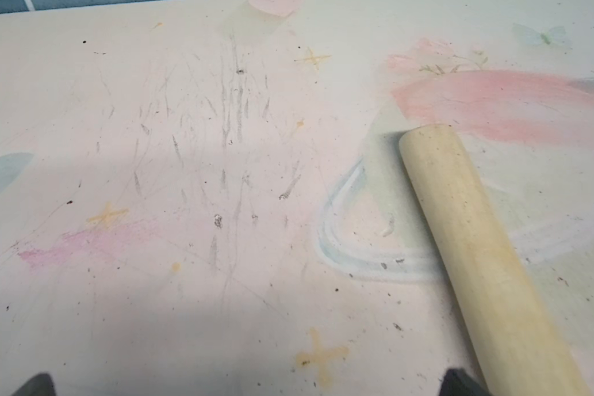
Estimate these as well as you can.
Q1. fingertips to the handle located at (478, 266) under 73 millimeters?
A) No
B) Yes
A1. A) No

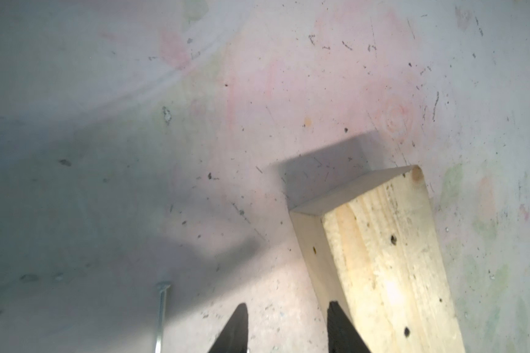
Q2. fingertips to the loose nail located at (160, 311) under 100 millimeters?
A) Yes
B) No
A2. A) Yes

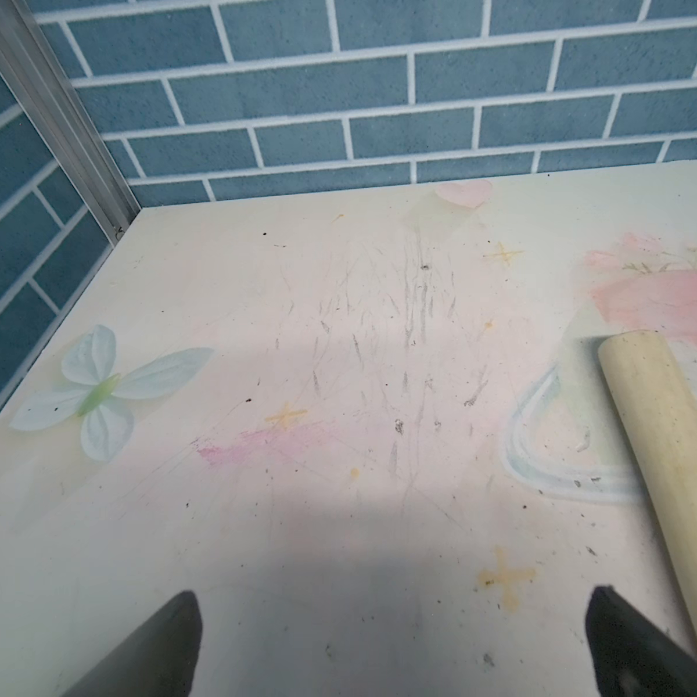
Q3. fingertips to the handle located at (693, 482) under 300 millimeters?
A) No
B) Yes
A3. B) Yes

